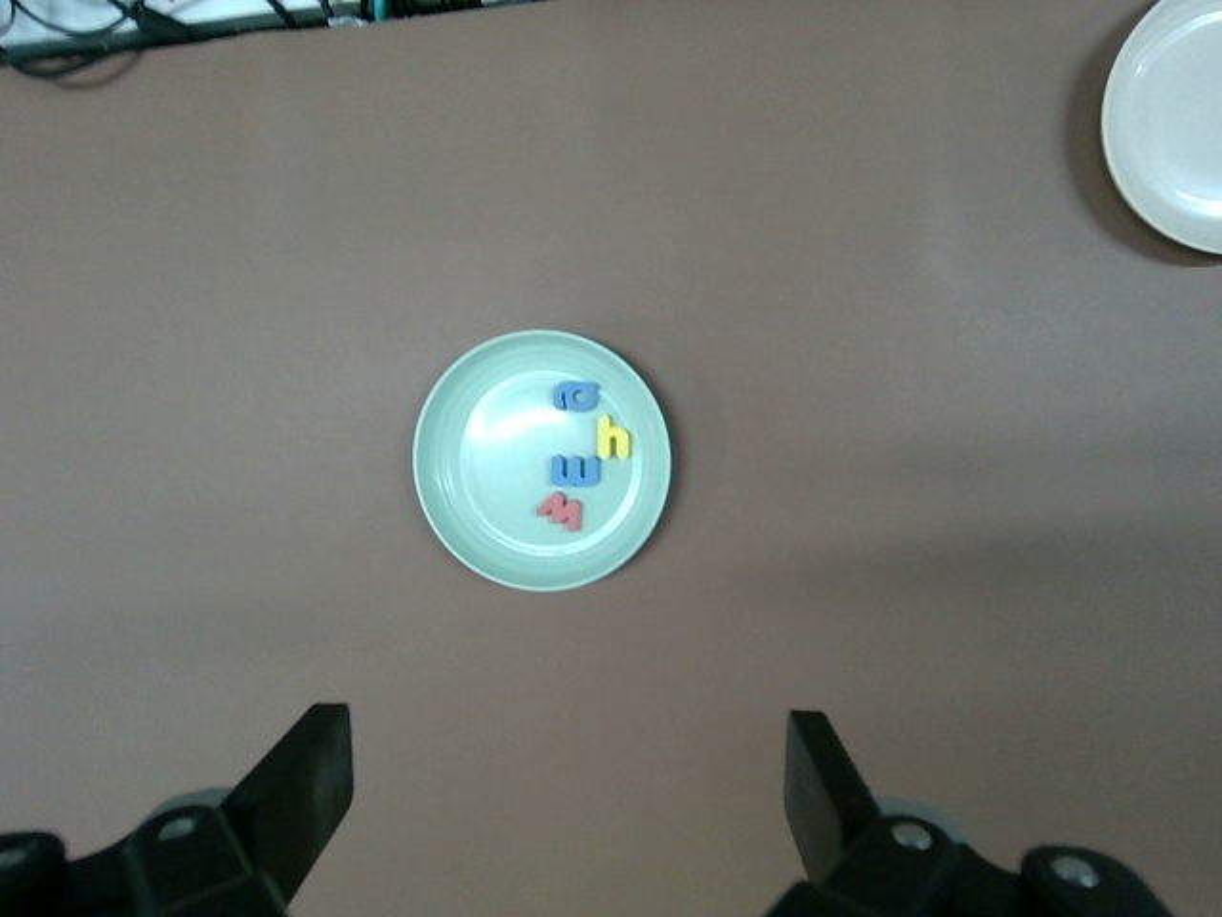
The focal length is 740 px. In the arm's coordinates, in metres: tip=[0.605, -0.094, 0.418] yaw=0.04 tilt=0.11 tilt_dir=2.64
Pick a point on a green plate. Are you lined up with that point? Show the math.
Green plate: pixel (524, 400)
Spot straight below the gripper: (653, 530)
Gap right in the image: about -0.101 m
Gap up in the image: about 0.103 m
Image right, in the arm's axes = (cos(yaw), sin(yaw)) = (cos(0.04), sin(0.04)) = (0.999, 0.040)
Image up, in the arm's axes = (-sin(yaw), cos(yaw)) = (-0.040, 0.999)
Move = gap right * image right + gap up * image up = -0.101 * (0.999, 0.040) + 0.103 * (-0.040, 0.999) = (-0.105, 0.099) m
Goal = tip + move = (0.605, -0.094) + (-0.105, 0.099) = (0.500, 0.005) m
Length of the move = sqrt((-0.105)^2 + 0.099^2) = 0.144 m
Lined up (within 0.02 m)? 0.144 >= 0.02, so no
